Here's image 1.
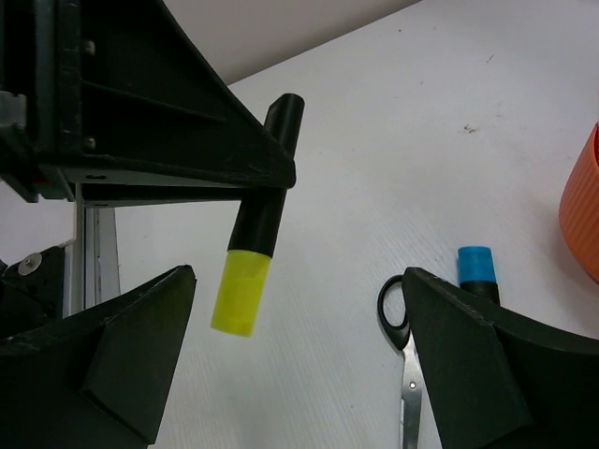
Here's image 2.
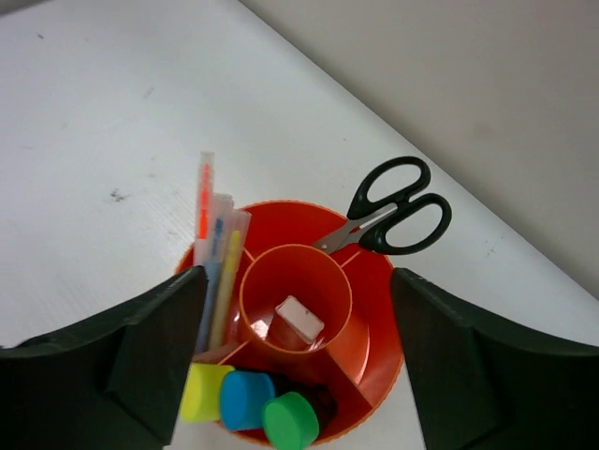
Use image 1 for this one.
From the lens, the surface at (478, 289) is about 0.28 m away.
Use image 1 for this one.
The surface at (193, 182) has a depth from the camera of 0.13 m.
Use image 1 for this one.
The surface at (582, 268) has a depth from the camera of 0.27 m.
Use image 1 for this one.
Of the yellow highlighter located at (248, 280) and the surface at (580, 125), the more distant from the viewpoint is the surface at (580, 125).
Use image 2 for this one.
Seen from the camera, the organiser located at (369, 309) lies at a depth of 0.27 m.
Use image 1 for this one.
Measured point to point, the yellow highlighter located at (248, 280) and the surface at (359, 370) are 0.18 m apart.
